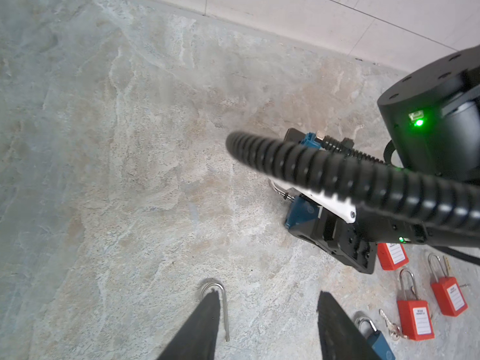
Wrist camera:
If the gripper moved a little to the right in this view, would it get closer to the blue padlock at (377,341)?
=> Yes.
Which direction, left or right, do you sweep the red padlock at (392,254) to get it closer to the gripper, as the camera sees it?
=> Left.
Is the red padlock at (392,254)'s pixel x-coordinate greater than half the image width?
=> Yes.
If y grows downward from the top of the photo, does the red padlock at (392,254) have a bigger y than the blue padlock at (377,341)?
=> No.
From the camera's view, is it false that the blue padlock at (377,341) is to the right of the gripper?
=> No.
